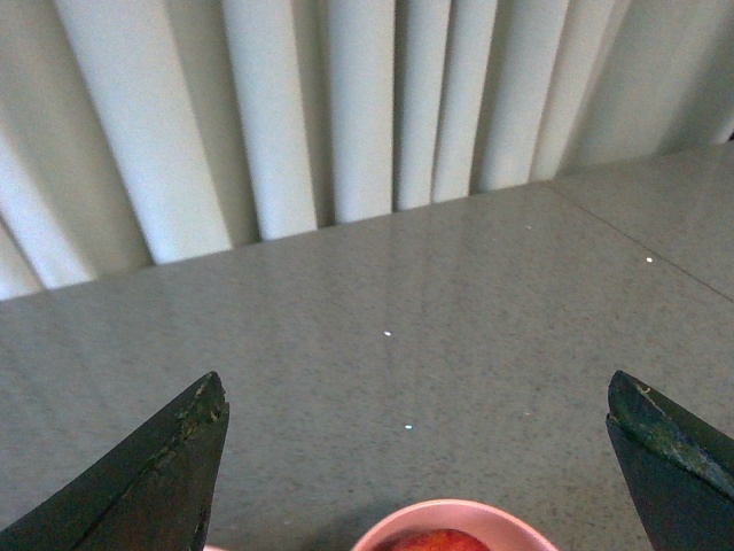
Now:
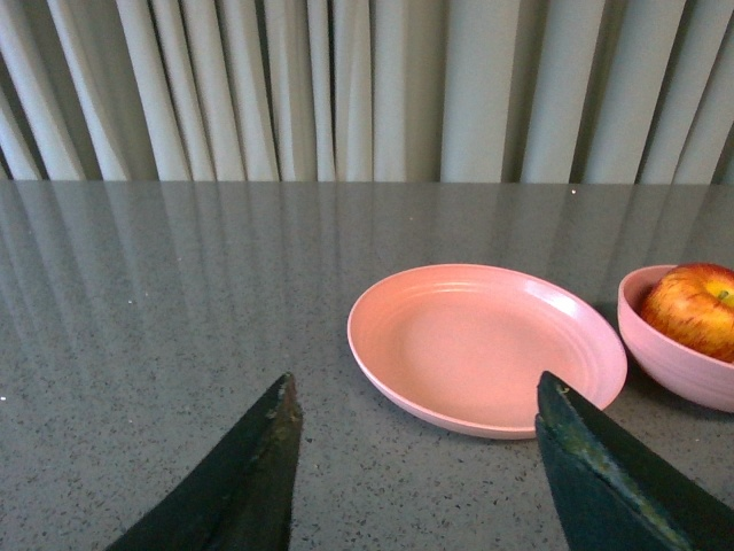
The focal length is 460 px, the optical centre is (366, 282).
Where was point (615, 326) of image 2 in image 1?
out of view
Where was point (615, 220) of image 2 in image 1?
[366, 305]
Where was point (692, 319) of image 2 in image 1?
out of view
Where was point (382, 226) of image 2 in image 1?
[28, 419]
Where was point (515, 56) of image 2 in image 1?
[194, 96]
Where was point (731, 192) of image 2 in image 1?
[487, 214]
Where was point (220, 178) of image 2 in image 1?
out of view
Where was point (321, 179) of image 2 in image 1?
out of view
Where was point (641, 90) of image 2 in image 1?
[370, 119]
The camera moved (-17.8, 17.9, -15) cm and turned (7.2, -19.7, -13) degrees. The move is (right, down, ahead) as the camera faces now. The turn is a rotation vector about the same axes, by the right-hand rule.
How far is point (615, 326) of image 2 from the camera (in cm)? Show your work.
Match in image 1: out of view, so can't triangulate
Depth ≈ 38.3 cm
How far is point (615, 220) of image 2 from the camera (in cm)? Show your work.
Match in image 1: (366, 305)
Lens distortion: small
With the camera's turn undone = (366, 305) rotated by (-7.2, 19.7, 13) degrees = (518, 385)
Disparity in y = 385 − 220 = 165 px
Pixels from centre = 385 − 282 = 103 px
Depth = (focal length × move down − pixels from centre × move ahead) / disparity = (460 × 17.9 − 103 × (-15)) / 165 = (8234 − (-1545)) / 165 = 9779 / 165 = 59.3 cm
